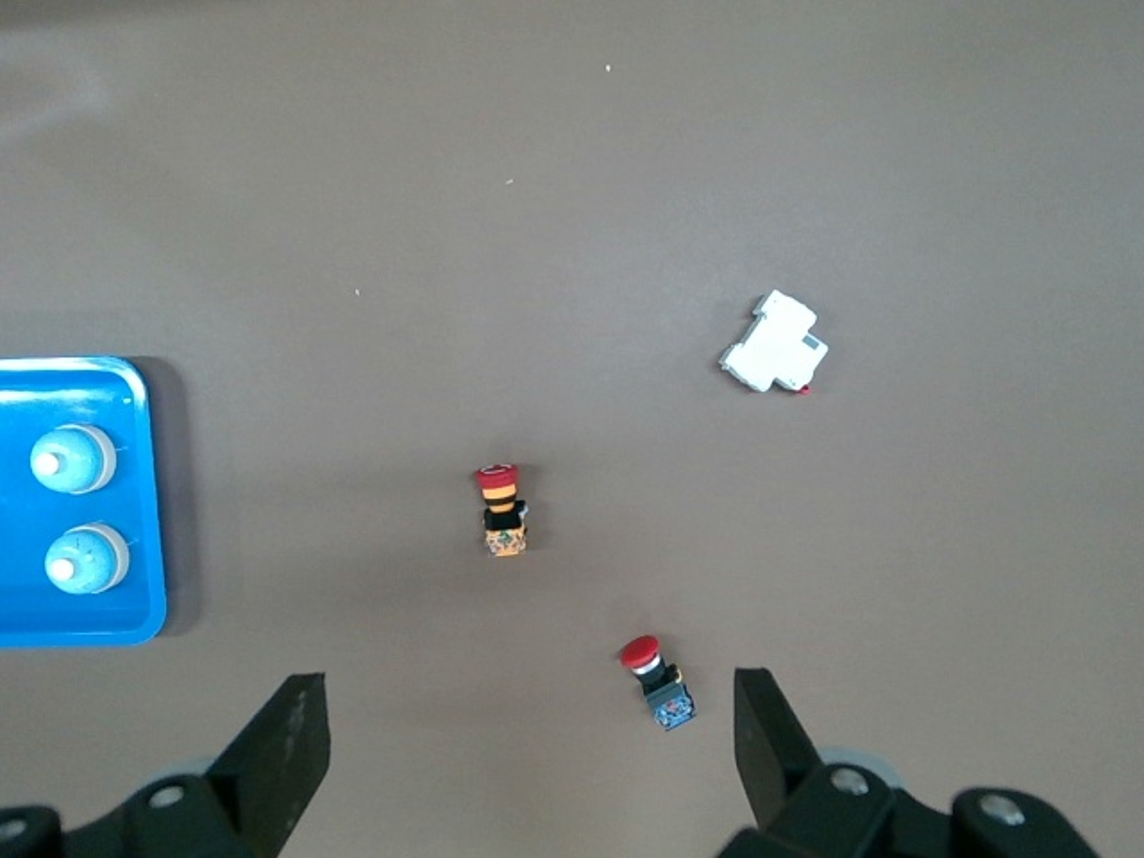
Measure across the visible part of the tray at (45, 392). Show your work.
True size ≈ 26.2 cm
Edge pixels: (83, 358), (83, 644)
Size in the image = 644 - 358 = 286 px
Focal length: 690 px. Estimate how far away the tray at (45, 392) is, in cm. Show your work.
Distance from the camera = focal length * true size / size in the image = 690 * 26.2 / 286 = 63.2 cm
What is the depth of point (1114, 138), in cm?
58.0
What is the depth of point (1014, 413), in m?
0.61
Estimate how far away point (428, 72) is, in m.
0.60
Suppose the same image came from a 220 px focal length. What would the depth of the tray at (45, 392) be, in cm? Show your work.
Distance from the camera = focal length * true size / size in the image = 220 * 26.2 / 286 = 20.2 cm
